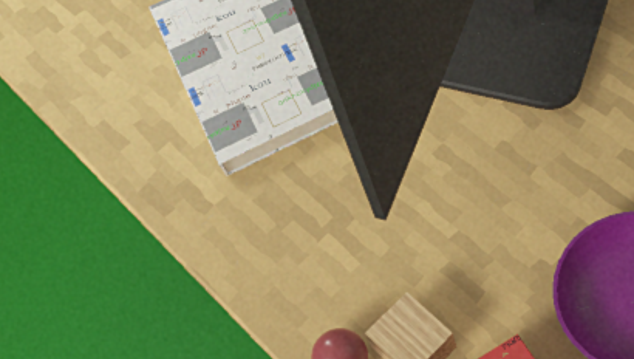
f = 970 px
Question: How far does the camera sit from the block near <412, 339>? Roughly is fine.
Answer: roughly 668 mm

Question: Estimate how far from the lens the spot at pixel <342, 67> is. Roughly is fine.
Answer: roughly 507 mm

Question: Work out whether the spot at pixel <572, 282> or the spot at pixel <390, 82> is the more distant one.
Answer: the spot at pixel <572, 282>

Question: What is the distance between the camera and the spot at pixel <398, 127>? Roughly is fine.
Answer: roughly 616 mm

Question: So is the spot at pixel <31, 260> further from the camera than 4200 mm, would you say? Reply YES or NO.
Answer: NO

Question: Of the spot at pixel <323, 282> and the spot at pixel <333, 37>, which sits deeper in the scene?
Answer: the spot at pixel <323, 282>

